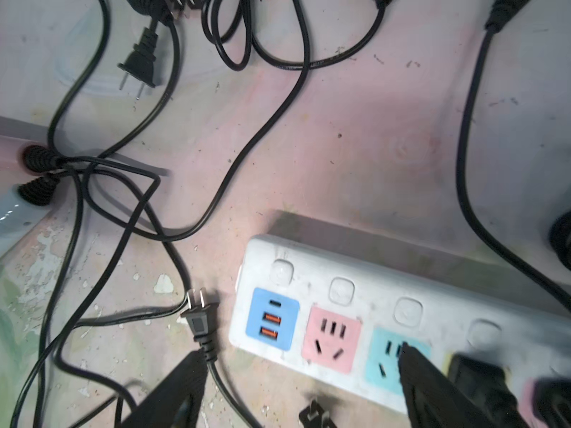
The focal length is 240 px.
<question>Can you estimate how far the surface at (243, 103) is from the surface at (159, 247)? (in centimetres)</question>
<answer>14.6</answer>
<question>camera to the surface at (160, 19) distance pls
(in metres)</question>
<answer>0.220</answer>
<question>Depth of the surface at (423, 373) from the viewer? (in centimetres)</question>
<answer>7.4</answer>
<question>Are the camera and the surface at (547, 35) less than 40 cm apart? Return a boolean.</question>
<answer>True</answer>
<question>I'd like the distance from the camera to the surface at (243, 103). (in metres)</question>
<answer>0.214</answer>
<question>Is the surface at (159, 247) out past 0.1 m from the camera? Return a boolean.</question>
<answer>True</answer>
